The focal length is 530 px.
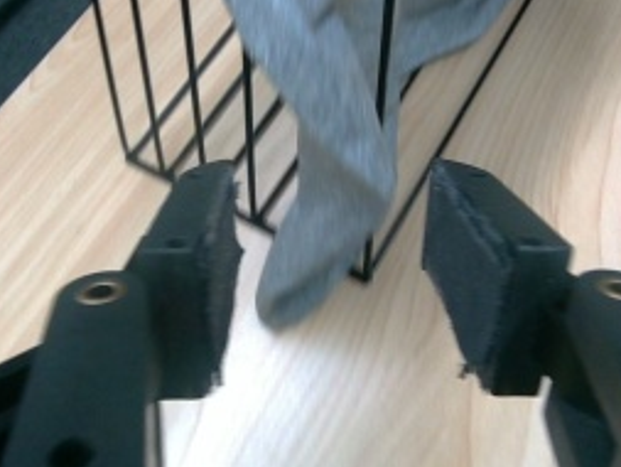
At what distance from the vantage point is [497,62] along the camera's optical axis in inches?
10.73

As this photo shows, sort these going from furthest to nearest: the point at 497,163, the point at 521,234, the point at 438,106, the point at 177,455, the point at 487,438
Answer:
the point at 438,106 > the point at 497,163 > the point at 177,455 > the point at 487,438 > the point at 521,234

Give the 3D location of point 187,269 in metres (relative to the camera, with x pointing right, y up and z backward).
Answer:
(-0.018, -0.005, -0.079)

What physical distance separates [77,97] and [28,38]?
51.79 inches

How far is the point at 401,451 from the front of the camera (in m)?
0.207

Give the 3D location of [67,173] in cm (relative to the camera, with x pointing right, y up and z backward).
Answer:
(-14.4, 3.6, -30.7)

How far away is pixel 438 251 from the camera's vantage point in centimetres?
10.4

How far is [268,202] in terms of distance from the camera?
271mm

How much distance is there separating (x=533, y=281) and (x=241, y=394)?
17.5 cm

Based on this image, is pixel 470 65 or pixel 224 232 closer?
pixel 224 232

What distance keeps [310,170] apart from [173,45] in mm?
224

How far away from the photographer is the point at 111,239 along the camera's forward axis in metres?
0.280

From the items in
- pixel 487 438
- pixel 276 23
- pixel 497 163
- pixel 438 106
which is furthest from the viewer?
pixel 438 106

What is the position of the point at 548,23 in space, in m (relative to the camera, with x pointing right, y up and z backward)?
(0.124, 0.109, -0.275)

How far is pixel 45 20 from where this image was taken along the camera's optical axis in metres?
1.418

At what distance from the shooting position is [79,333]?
6.6 cm

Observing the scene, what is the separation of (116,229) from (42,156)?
3.33 inches

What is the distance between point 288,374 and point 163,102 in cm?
18.1

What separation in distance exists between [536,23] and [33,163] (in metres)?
0.299

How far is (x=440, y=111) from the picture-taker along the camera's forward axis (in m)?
0.268

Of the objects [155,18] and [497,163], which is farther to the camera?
[155,18]

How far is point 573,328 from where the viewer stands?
74 mm

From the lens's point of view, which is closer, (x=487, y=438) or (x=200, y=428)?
(x=487, y=438)
